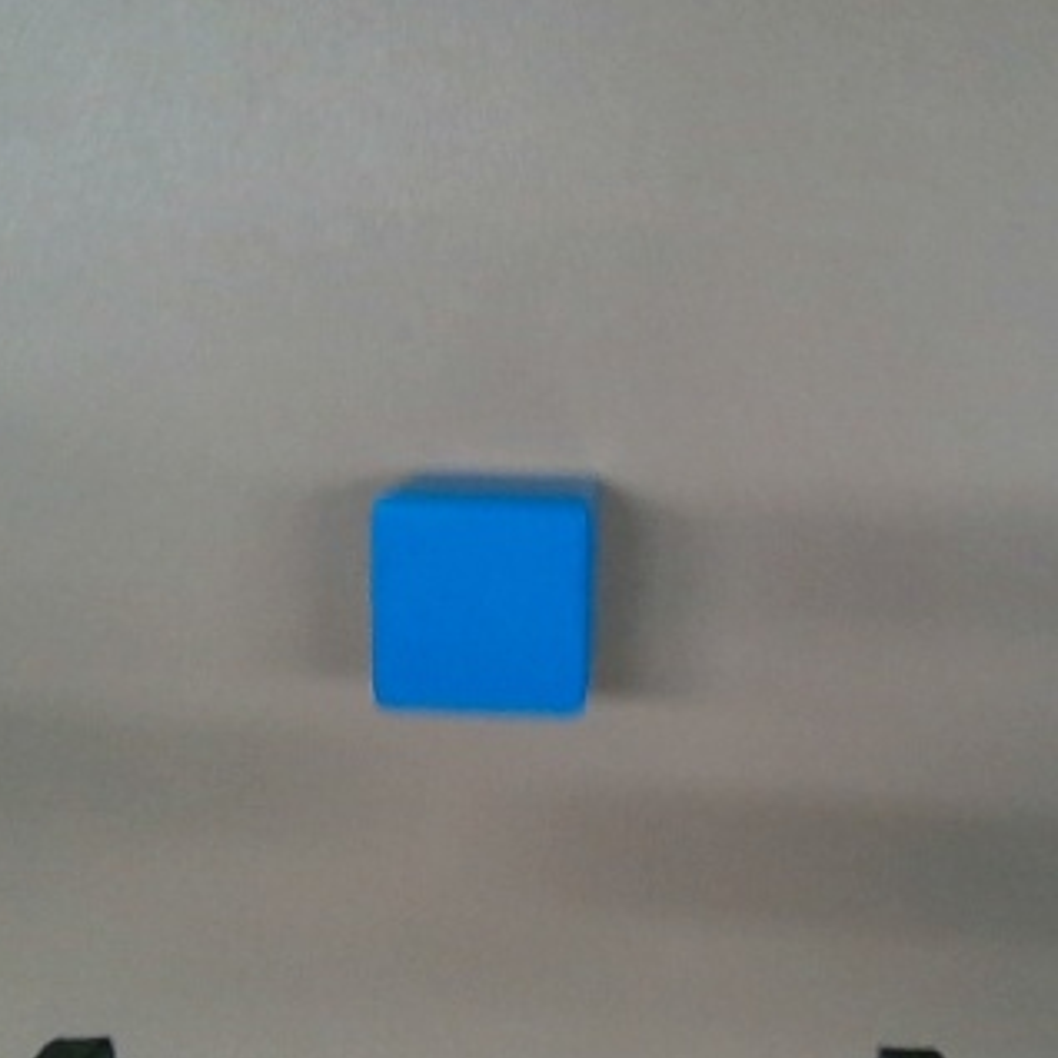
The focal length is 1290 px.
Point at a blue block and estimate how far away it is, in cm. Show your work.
Position in the image: (477, 557)
Opposite edges: (369, 591), (592, 598)
Span in the image = √((592 - 369)² + (598 - 591)²) = 223 px
Real span ≈ 4.9 cm
Depth = focal length × real span / span in the image = 1290 × 4.9 / 223 = 28.3 cm
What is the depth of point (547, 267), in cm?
31.3
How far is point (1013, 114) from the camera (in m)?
0.300
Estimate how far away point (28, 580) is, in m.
0.338
